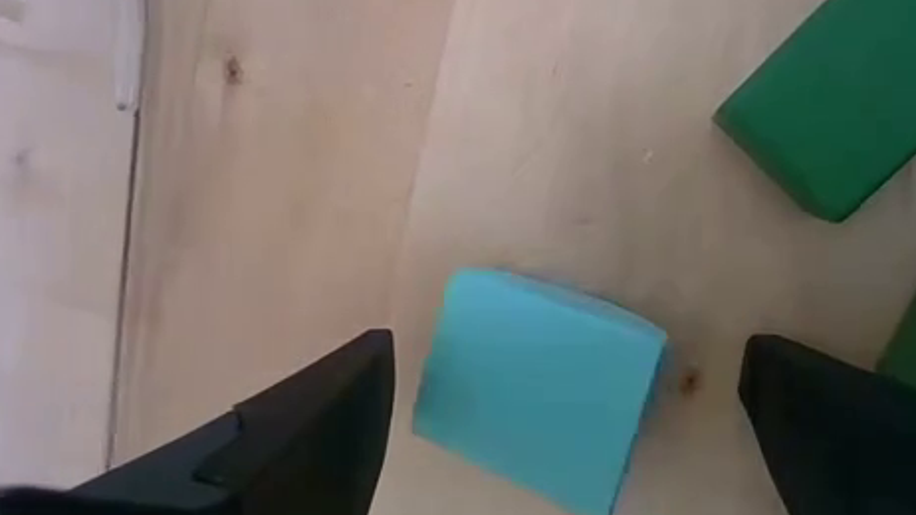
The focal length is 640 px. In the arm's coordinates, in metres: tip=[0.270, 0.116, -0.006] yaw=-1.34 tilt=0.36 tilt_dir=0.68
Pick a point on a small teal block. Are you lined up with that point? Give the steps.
Small teal block: pixel (540, 391)
Spot straight below the gripper: (576, 370)
Gap right in the picture ≈ -0.004 m
Gap up in the picture ≈ -0.001 m
Picture right, in the arm's axes = (cos(yaw), sin(yaw)) = (cos(-1.34), sin(-1.34)) = (0.229, -0.973)
Picture up, in the arm's axes = (-sin(yaw), cos(yaw)) = (0.973, 0.229)
Move = gap right × picture right + gap up × picture up = -0.004 × (0.229, -0.973) + (-0.001) × (0.973, 0.229) = (-0.002, 0.004) m
Target = tip + move = (0.270, 0.116) + (-0.002, 0.004) = (0.268, 0.120) m
Length of the move = √((-0.002)² + 0.004²) = 0.004 m
Lined up (within 0.02 m)? 0.004 < 0.02, so yes
